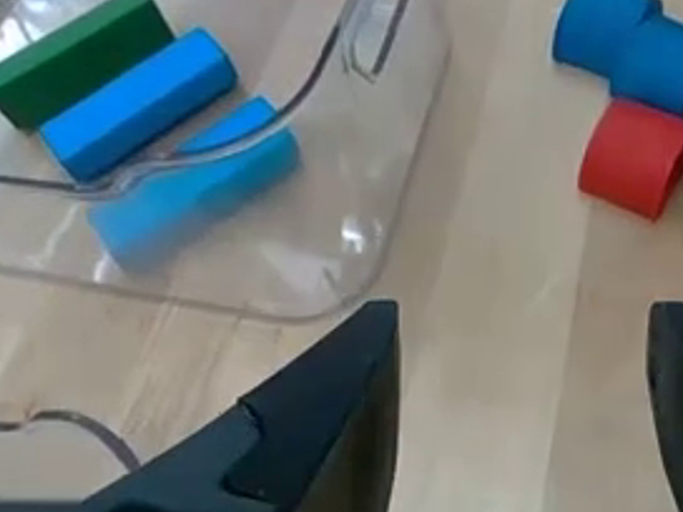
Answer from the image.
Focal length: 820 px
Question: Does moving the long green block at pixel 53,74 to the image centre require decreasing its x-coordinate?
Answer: no

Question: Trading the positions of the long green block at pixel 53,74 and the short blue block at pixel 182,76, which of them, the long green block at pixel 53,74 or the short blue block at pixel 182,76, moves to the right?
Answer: the long green block

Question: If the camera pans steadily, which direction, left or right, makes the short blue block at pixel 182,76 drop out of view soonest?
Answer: right

